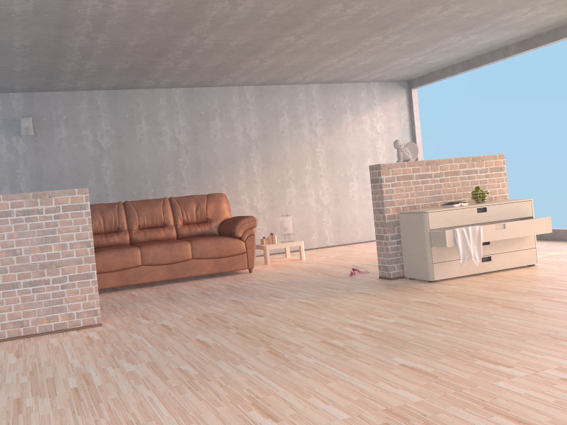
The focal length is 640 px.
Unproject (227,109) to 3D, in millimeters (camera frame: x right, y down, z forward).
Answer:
(-797, -1465, 9067)

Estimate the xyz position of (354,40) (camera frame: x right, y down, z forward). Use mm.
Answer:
(778, -1886, 7006)

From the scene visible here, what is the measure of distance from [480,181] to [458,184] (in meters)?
0.25

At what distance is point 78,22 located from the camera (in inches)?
209

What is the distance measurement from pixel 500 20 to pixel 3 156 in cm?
606

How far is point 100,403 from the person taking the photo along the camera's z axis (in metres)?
2.90

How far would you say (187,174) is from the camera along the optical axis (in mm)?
8829

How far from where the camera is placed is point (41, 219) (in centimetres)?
468

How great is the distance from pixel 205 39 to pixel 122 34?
86 centimetres

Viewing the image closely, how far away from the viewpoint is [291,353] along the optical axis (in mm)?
3503

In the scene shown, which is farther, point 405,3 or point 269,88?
point 269,88

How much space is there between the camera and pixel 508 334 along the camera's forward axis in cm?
350

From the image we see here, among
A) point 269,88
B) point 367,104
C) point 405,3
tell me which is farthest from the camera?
point 367,104

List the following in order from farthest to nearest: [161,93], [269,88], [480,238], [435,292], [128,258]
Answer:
[269,88]
[161,93]
[128,258]
[480,238]
[435,292]

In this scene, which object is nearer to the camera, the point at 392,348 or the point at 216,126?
the point at 392,348

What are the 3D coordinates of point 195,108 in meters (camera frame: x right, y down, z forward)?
(-1.23, -1.46, 8.88)

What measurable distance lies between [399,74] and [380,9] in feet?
12.3

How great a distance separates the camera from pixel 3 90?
25.5 feet

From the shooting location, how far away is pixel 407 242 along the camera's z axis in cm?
571

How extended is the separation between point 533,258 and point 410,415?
3.90 metres

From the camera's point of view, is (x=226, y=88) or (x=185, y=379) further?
(x=226, y=88)

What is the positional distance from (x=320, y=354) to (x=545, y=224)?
3127 millimetres

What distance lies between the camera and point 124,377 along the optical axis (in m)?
3.31
